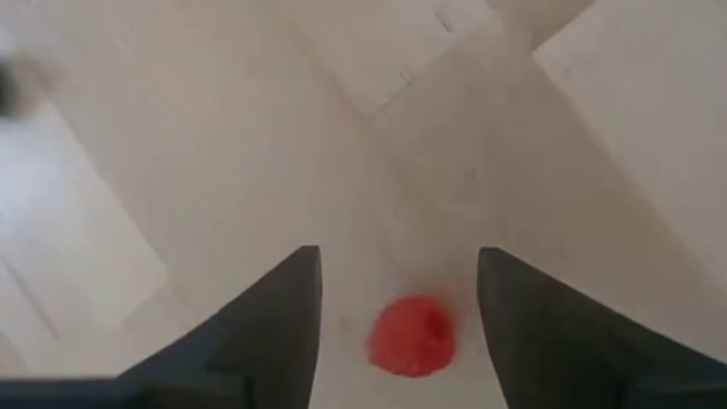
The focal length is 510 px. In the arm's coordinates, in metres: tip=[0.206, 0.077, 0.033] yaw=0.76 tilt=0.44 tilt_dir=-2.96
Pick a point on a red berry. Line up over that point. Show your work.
Red berry: pixel (411, 338)
Going straight down, the gripper lands at: (443, 239)
Gap right in the image ≈ -0.007 m
Gap up in the image ≈ -0.026 m
Image right, in the arm's axes = (cos(yaw), sin(yaw)) = (cos(0.76), sin(0.76)) = (0.725, 0.689)
Image up, in the arm's axes = (-sin(yaw), cos(yaw)) = (-0.689, 0.725)
Move = gap right × image right + gap up × image up = -0.007 × (0.725, 0.689) + (-0.026) × (-0.689, 0.725) = (0.013, -0.024) m
Target = tip + move = (0.206, 0.077) + (0.013, -0.024) = (0.219, 0.053) m
Distance to move = √(0.013² + (-0.024)²) = 0.027 m
Lined up to begin with (within 0.02 m)? 0.027 ≥ 0.02, so no
